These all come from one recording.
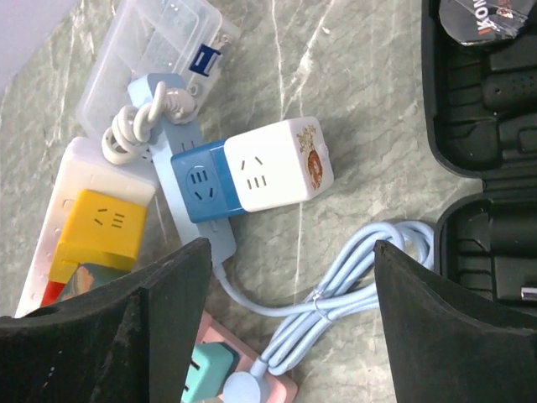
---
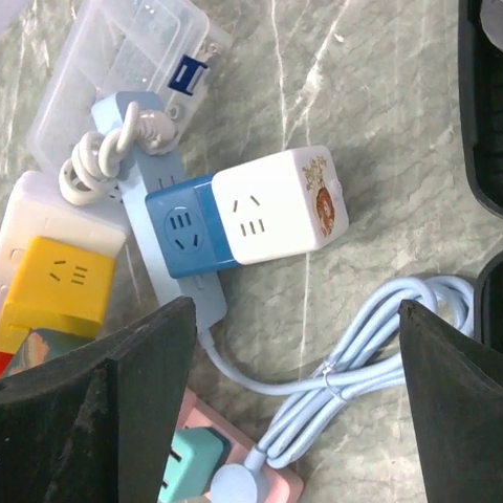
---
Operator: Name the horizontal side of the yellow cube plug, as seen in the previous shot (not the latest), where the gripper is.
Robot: Right.
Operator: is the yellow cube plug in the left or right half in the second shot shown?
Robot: Left.
